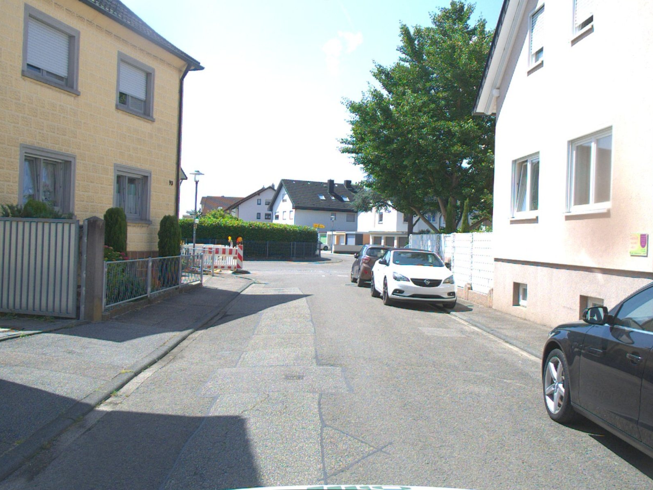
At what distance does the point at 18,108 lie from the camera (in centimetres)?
1390

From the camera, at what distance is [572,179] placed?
1260 cm

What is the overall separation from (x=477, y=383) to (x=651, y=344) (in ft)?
10.4

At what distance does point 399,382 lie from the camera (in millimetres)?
7258

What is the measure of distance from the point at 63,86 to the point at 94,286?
246 inches

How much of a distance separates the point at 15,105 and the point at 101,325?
5.84 meters

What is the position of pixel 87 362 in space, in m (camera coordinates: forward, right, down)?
(7.81, -2.83, 1.33)

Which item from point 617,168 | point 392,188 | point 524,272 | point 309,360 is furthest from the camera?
point 392,188

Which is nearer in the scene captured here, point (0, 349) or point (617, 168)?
point (0, 349)

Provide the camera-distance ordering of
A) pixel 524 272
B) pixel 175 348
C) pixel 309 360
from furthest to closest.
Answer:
1. pixel 524 272
2. pixel 175 348
3. pixel 309 360

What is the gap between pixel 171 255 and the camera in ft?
62.5

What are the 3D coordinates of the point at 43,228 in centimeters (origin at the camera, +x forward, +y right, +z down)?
(1142, -491, -27)

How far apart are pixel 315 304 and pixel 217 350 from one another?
6.65 m

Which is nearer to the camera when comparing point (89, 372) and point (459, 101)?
point (89, 372)

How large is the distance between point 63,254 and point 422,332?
638 cm

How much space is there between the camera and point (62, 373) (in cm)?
718

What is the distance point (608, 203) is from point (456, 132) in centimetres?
1369

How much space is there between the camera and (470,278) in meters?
19.8

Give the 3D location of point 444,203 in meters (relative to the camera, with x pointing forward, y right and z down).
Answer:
(27.76, 4.95, -1.67)

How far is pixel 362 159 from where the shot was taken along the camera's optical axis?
2883 cm

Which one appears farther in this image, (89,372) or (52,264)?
(52,264)

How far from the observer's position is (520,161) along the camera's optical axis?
51.2 ft

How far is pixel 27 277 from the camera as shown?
1149 cm
